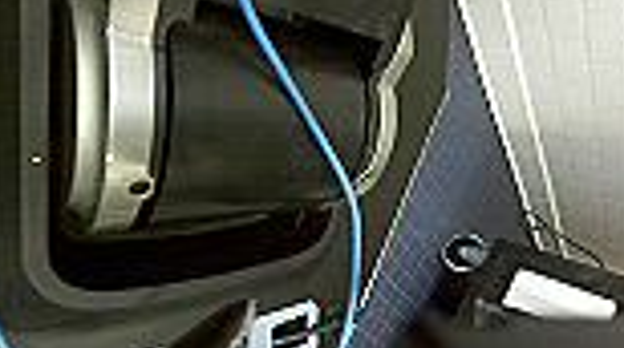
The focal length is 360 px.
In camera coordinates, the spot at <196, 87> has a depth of 0.146 m.
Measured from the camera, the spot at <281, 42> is 0.183 m away.
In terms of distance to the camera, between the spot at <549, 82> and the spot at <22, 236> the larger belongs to the spot at <549, 82>.
